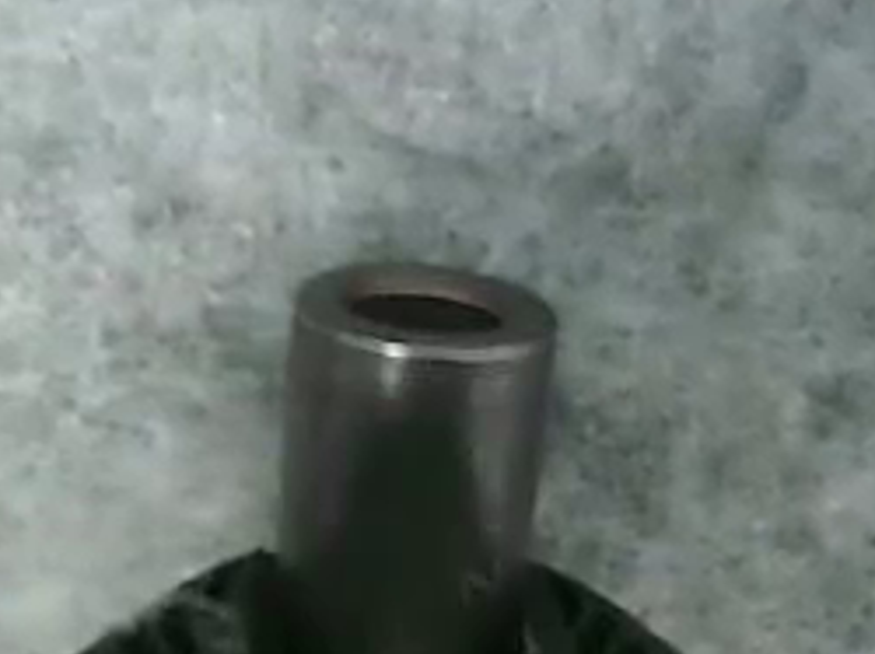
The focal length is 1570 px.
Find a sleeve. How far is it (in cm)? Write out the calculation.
Position in the image: (418, 466)
Edge pixels: (279, 519), (530, 535)
Apparent span = sqrt((530 - 279)**2 + (535 - 519)**2) = 252 px
Real span ~ 1.8 cm
Distance from the camera = focal length * real span / apparent span = 1570 * 1.8 / 252 = 11.2 cm
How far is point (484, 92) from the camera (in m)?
0.120
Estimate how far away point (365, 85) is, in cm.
12.0
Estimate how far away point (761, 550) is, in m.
0.128
